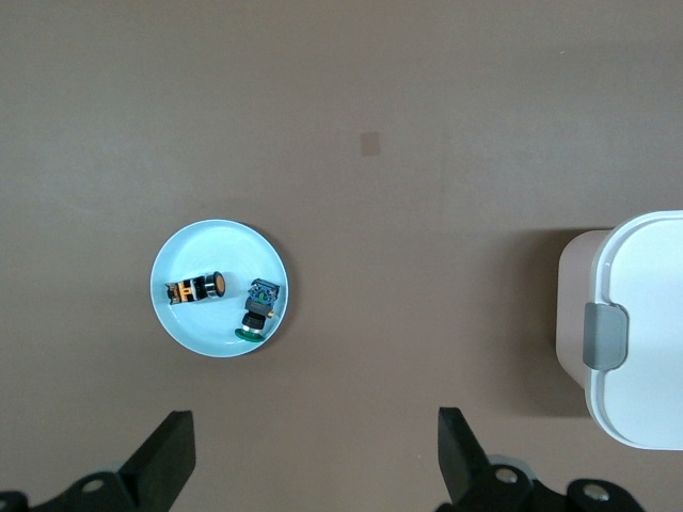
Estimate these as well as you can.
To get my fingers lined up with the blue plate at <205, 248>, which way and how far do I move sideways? 18 centimetres to the left
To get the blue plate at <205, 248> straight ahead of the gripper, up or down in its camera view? Up
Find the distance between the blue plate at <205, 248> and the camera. ~56 centimetres
